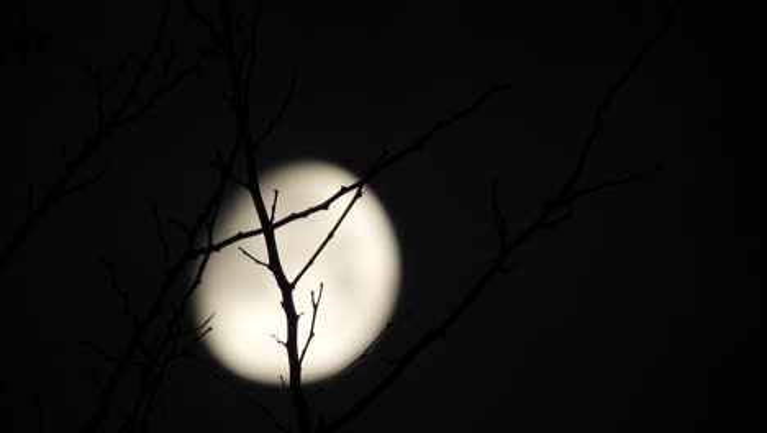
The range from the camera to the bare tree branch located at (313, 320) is 4.1 feet.
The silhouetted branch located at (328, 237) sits 4.0 feet from the camera.
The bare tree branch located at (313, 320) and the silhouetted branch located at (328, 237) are 0.4 feet apart.
